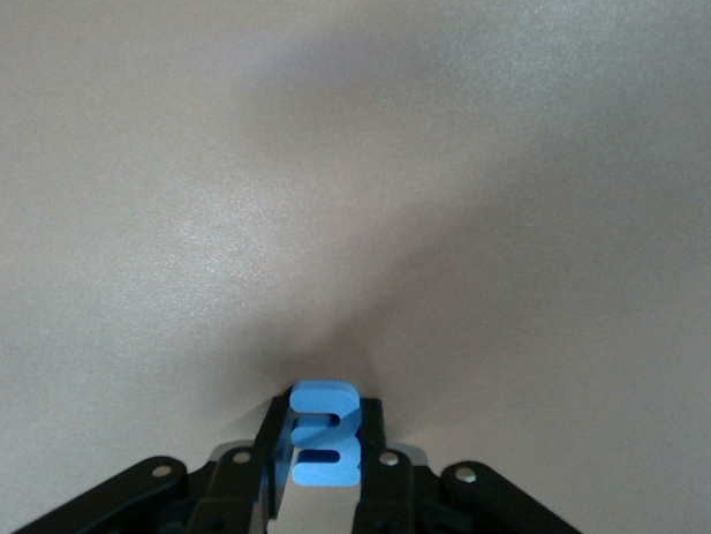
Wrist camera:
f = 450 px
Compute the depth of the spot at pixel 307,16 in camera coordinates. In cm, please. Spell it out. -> Thirteen centimetres
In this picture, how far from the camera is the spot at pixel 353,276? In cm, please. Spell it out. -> Fifteen centimetres
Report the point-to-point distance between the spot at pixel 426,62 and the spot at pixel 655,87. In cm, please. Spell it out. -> Seven centimetres
